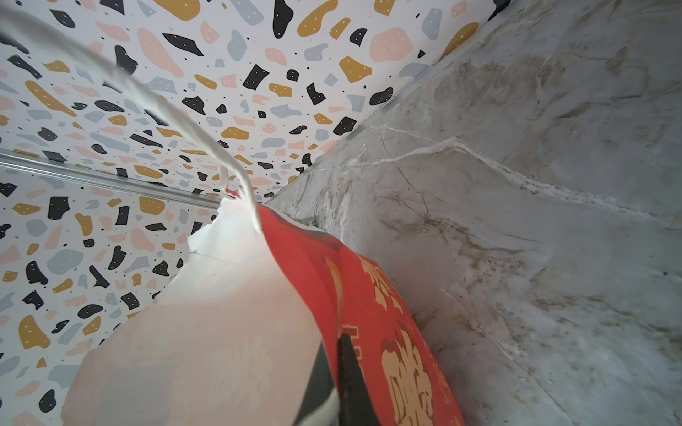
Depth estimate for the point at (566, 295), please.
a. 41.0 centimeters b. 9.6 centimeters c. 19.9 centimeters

c. 19.9 centimeters

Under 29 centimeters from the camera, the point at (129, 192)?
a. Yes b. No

b. No

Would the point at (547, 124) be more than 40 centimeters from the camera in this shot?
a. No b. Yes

a. No

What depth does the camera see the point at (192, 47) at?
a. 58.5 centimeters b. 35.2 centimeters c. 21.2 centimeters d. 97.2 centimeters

b. 35.2 centimeters

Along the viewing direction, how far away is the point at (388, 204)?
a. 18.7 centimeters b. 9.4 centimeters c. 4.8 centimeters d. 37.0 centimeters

d. 37.0 centimeters

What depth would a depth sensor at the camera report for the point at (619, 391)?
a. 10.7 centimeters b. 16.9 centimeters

b. 16.9 centimeters

